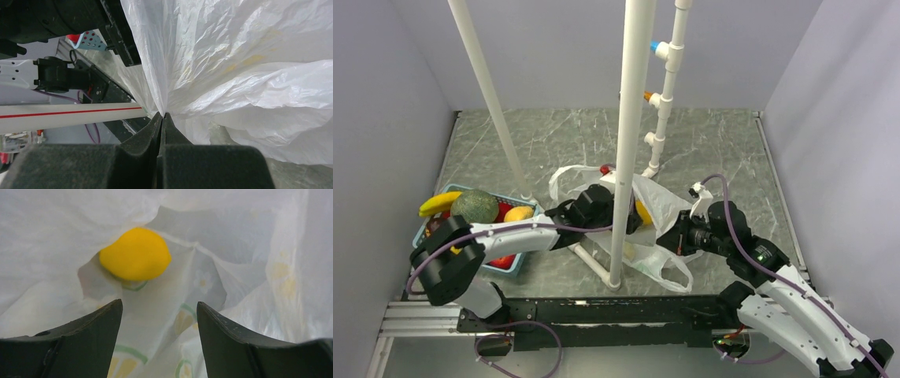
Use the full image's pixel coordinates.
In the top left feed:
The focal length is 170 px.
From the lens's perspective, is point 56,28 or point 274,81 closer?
point 56,28

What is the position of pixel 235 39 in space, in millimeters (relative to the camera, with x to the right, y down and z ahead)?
(88, -73, 228)

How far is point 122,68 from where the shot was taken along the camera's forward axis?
0.434 m

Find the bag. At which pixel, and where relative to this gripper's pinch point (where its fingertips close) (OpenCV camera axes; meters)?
[243, 58], offset (0.105, -0.065, 0.079)

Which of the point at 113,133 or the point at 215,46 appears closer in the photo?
the point at 215,46

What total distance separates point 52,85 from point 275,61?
0.472 m

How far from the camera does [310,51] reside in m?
0.215

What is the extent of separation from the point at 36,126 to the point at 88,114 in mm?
56

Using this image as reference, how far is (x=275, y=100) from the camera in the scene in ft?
0.672

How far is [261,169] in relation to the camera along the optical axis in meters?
0.030

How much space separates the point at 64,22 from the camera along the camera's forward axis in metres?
0.170

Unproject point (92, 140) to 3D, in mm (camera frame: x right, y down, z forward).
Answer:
(-237, 141, 520)

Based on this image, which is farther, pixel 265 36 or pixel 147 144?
pixel 265 36

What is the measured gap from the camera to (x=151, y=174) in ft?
0.205

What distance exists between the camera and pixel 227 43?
0.227m

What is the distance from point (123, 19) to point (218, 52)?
0.125 m

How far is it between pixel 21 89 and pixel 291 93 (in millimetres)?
861

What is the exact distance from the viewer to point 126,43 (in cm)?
16.3
